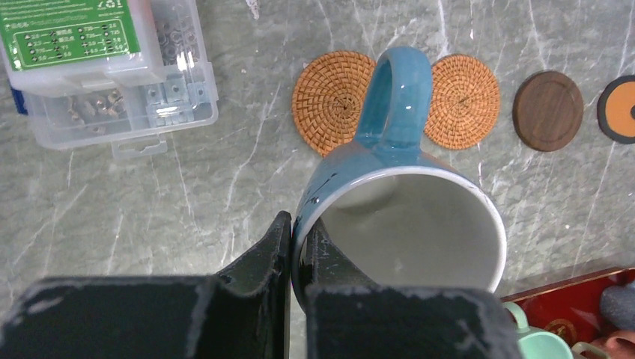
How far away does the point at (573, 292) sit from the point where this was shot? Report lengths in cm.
~39.8cm
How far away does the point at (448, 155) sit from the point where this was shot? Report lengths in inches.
~13.9in
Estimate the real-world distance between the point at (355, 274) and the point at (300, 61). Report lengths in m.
~0.273m
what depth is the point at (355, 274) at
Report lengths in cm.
~8.0cm
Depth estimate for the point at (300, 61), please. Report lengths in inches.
~12.3in
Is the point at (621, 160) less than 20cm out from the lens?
no
